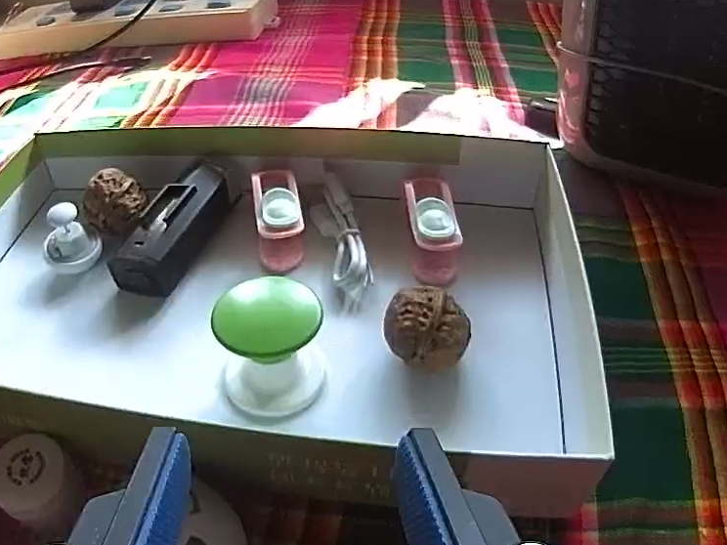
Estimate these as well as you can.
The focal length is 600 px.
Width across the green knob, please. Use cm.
about 3.2 centimetres
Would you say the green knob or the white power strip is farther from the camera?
the white power strip
